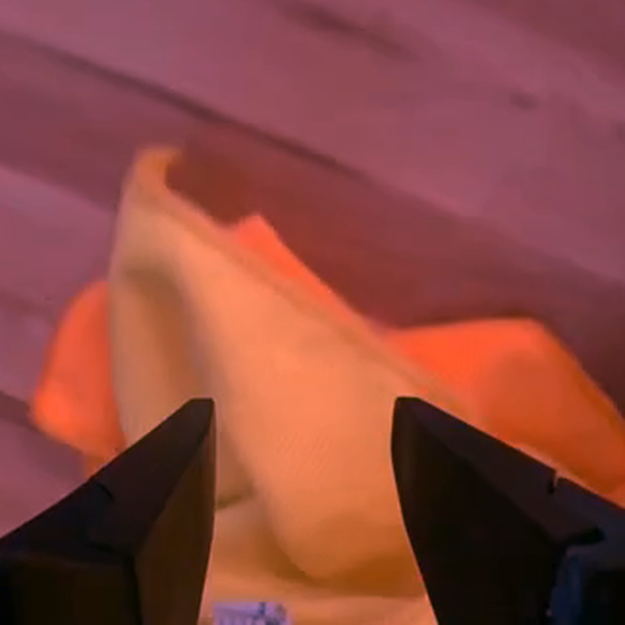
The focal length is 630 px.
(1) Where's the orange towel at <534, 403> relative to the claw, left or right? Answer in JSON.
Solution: {"answer": "right"}
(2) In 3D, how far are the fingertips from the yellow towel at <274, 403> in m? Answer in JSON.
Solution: {"answer_m": 0.063}
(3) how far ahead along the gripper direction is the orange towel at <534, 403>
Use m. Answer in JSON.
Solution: {"answer_m": 0.095}
